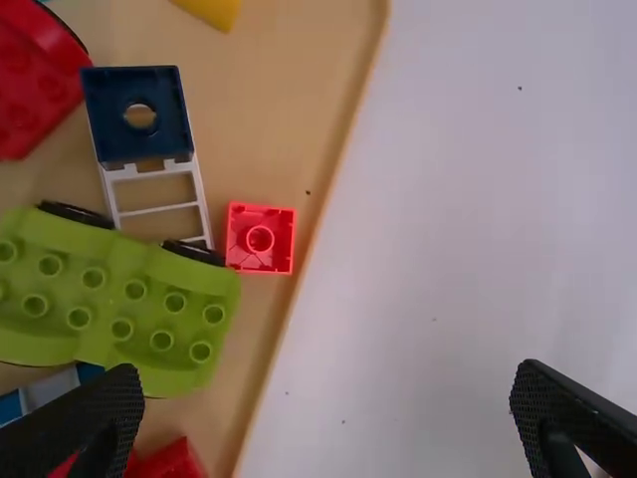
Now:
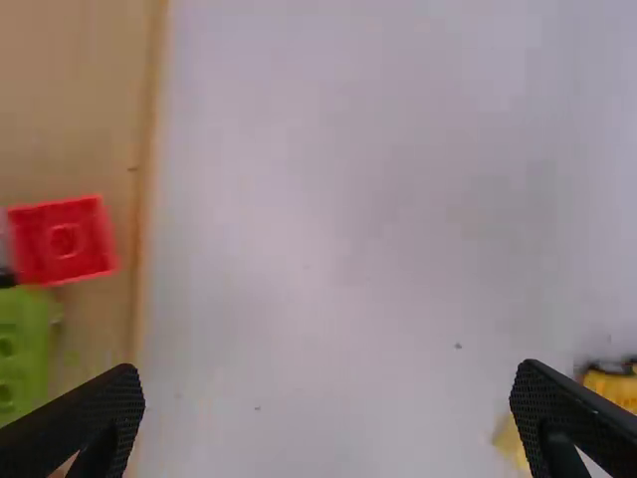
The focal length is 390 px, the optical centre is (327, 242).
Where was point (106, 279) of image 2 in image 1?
[267, 277]
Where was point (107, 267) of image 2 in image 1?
[287, 269]
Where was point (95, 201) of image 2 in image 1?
[291, 213]
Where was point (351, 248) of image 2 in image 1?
[449, 303]
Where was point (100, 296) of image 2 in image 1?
[258, 289]
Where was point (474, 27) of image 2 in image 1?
[577, 146]
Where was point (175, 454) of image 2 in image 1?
[272, 444]
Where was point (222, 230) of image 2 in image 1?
[358, 260]
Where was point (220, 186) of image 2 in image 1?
[365, 224]
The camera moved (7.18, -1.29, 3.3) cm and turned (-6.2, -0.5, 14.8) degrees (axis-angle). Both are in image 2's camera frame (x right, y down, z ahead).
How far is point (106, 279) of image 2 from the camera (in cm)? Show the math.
Same point in image 1: (267, 277)
Lens distortion: small
Corrected for the turn = (267, 277) rotated by (6.2, 0.5, -14.8) degrees = (276, 249)
Shift in x = 276 - 106 = 170 px
Pixels from centre = 276 - 327 = -51 px
Depth = (focal length * move right - pixels from centre * move ahead) / shift = (390 * 7.18 - (-51) * 3.3) / 170 = (2800.2 - (-168.3)) / 170 = 2968.5 / 170 = 17.5 cm
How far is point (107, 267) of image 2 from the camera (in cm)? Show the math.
Same point in image 1: (287, 269)
Lens distortion: small
Corrected for the turn = (287, 269) rotated by (6.2, 0.5, -14.8) degrees = (293, 236)
Shift in x = 293 - 107 = 186 px
Pixels from centre = 293 - 327 = -34 px
Depth = (focal length * move right - pixels from centre * move ahead) / shift = (390 * 7.18 - (-34) * 3.3) / 186 = (2800.2 - (-112.2)) / 186 = 2912.4 / 186 = 15.7 cm
